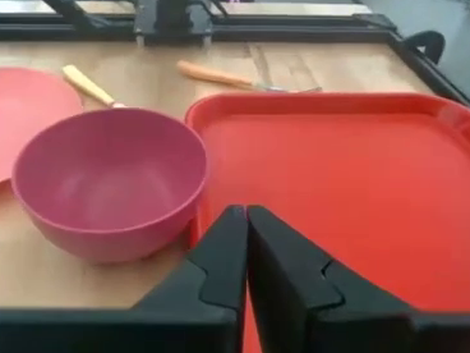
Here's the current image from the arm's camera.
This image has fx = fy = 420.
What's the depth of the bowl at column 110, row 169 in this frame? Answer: Maybe 15.2in.
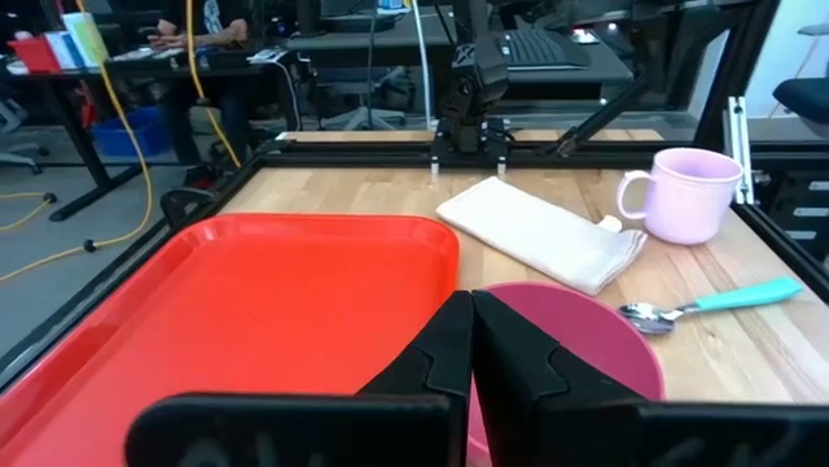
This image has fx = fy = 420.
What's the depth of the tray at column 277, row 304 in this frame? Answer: Maybe 17.3in.
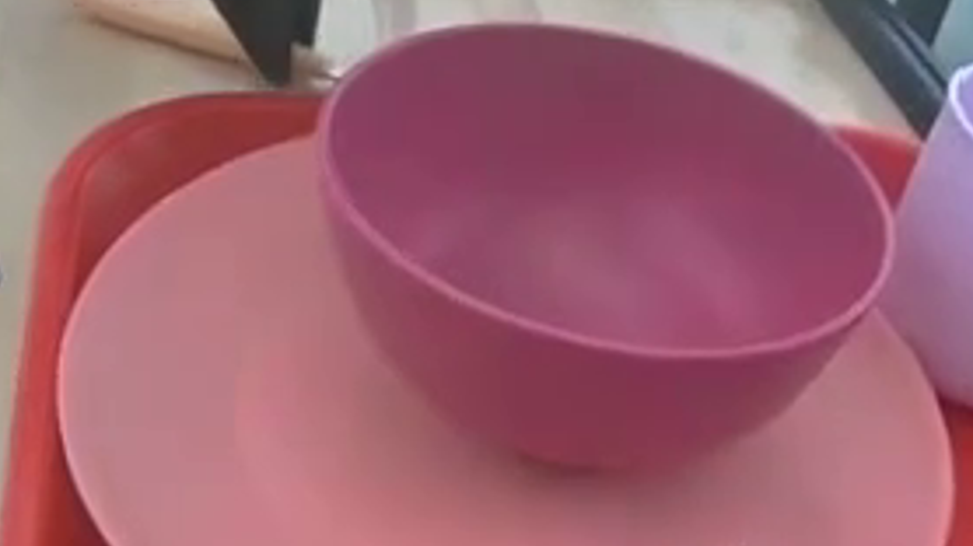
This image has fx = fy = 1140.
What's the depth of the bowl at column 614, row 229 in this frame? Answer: Maybe 14.7in.
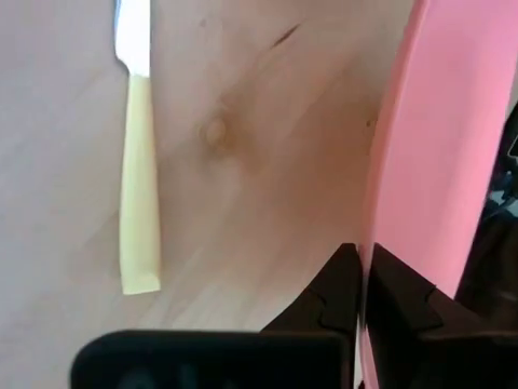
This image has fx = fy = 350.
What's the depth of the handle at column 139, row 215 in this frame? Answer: Maybe 7.2in.
